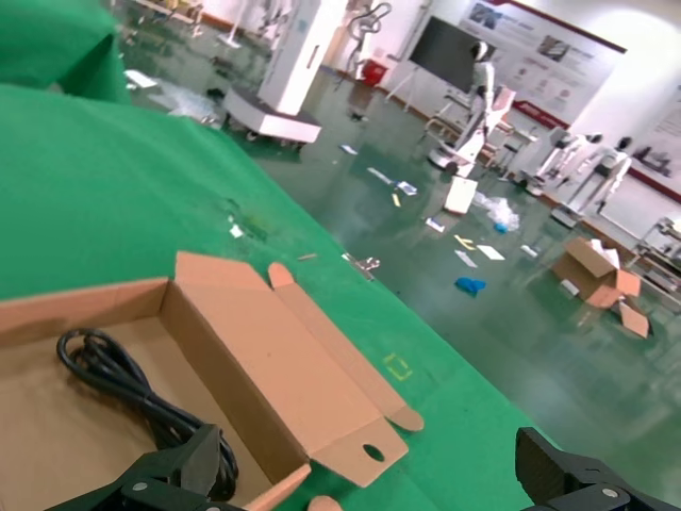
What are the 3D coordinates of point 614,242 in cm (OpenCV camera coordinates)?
(390.3, -23.3, 593.3)

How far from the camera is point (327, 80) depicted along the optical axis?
6.791m

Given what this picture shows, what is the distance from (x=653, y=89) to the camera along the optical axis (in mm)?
5545

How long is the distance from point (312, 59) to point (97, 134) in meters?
2.621

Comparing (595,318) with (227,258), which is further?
(595,318)

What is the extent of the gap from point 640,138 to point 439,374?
6.745 meters

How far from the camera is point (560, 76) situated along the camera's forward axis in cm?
597.3

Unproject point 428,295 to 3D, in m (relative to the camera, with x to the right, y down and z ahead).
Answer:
(0.523, 0.226, 2.554)

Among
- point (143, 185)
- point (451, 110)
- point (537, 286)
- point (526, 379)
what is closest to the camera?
point (143, 185)

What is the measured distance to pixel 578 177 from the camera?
6.111 metres

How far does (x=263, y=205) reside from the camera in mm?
791

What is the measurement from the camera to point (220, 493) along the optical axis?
336mm

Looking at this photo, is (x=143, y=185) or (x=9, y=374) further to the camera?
(x=143, y=185)

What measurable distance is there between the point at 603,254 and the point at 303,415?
4.031 m

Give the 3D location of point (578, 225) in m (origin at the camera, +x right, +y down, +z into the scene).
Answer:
(3.483, -0.492, 6.122)

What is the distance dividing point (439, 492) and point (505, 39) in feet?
23.627

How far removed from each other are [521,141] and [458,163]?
1615 millimetres

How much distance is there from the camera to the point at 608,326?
372.9cm

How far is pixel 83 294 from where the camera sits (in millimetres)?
376

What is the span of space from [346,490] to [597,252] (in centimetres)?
400.0

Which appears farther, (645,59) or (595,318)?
(645,59)

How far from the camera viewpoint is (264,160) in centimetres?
303.2

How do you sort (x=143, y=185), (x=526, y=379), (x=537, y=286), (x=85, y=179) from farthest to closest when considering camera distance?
(x=537, y=286), (x=526, y=379), (x=143, y=185), (x=85, y=179)
